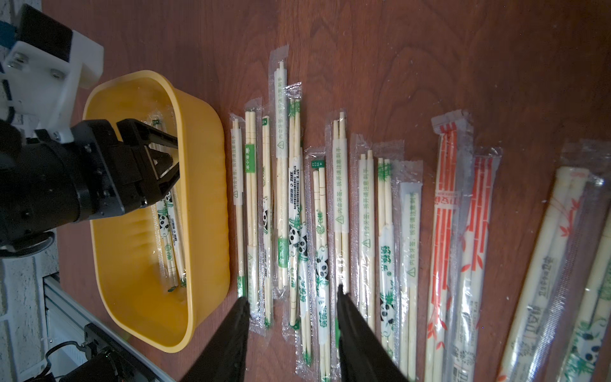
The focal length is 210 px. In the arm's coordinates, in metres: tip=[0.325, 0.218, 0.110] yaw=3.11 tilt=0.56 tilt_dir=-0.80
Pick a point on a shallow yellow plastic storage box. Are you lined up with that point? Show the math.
Shallow yellow plastic storage box: at (160, 316)
Going straight down, the gripper lands at: (344, 245)
Gap right in the image ≈ -0.201 m
Gap up in the image ≈ -0.098 m
Image right, in the arm's axes = (cos(yaw), sin(yaw)) = (cos(3.11), sin(3.11)) = (-1.000, 0.032)
Image up, in the arm's axes = (-sin(yaw), cos(yaw)) = (-0.032, -1.000)
Move = gap right × image right + gap up × image up = -0.201 × (-1.000, 0.032) + (-0.098) × (-0.032, -1.000) = (0.204, 0.092) m
New position = tip + move = (0.325, 0.218) + (0.204, 0.092) = (0.529, 0.310) m
Distance to move = √(0.204² + 0.092²) = 0.224 m
Lined up (within 0.02 m)? 0.224 ≥ 0.02, so no
